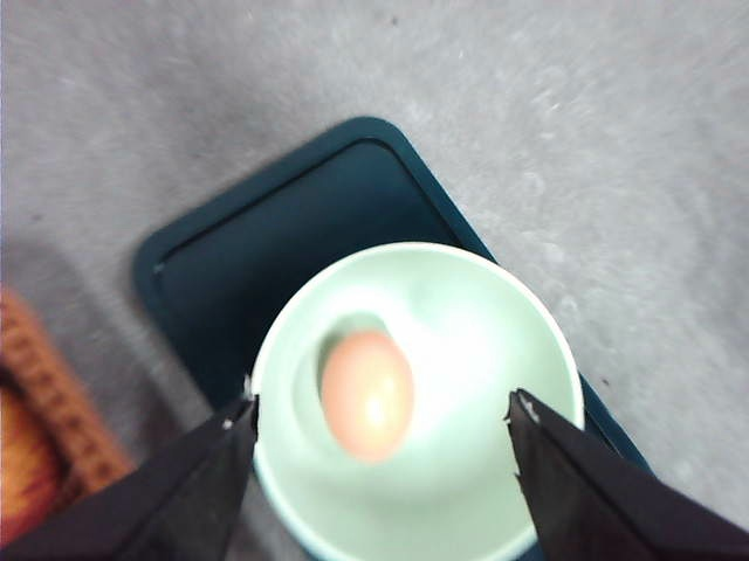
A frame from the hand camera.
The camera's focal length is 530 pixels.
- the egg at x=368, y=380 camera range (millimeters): 251
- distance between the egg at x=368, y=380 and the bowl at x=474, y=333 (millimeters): 58
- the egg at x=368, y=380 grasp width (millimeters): 46
